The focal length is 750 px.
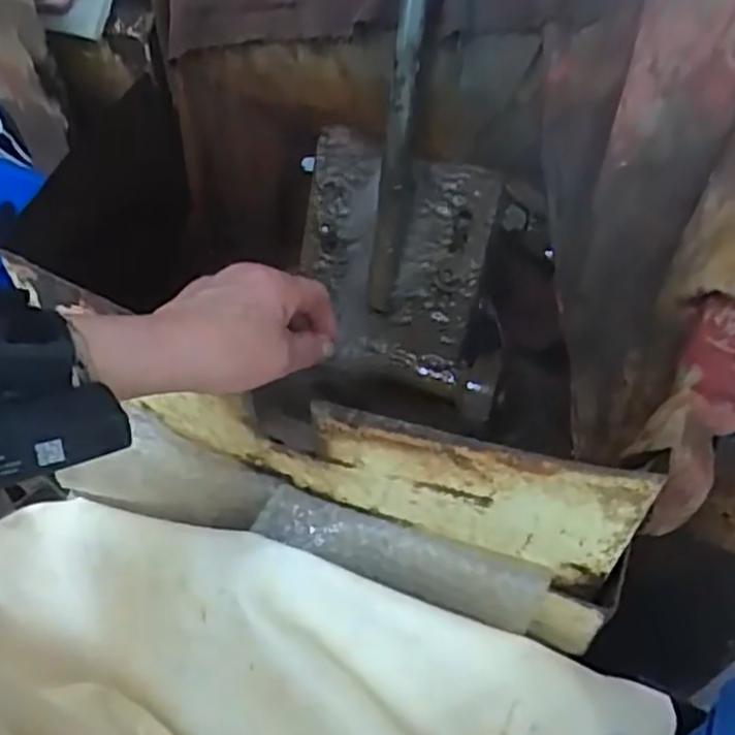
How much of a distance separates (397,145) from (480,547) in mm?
307

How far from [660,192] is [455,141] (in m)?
0.150

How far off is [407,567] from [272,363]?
18.1 cm

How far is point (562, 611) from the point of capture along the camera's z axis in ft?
1.676

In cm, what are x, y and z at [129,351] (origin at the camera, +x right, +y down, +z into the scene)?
(-12.3, -0.8, 38.7)

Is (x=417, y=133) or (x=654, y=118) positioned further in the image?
(x=417, y=133)

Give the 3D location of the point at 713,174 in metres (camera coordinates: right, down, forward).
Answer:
(0.227, -0.126, 0.488)

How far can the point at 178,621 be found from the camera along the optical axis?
0.513m

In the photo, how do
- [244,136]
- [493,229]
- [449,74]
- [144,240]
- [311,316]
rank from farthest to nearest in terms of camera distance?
1. [144,240]
2. [244,136]
3. [493,229]
4. [449,74]
5. [311,316]

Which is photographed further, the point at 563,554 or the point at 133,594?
the point at 133,594

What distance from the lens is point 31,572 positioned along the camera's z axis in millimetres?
606

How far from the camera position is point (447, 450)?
1.403 feet

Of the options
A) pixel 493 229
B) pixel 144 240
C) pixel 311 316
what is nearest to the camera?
pixel 311 316

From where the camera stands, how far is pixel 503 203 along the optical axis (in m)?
0.581

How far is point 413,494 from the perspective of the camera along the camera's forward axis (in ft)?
1.598

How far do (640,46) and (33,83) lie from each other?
47.7 centimetres

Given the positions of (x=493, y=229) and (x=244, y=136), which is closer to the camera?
(x=493, y=229)

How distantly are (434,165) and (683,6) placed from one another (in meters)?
0.195

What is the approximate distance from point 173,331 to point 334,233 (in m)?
0.259

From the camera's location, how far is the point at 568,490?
16.74 inches

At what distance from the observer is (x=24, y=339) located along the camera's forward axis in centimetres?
34.6

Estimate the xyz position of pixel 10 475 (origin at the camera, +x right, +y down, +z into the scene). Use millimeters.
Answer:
(-154, 47, 321)

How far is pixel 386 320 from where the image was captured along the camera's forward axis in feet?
2.100
